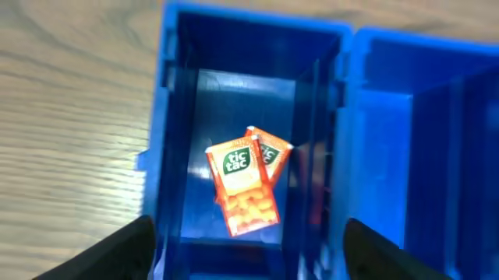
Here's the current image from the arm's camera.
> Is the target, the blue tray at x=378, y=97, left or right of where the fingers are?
Should be right.
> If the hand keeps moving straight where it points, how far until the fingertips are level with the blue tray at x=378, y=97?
Approx. 15.3 cm.
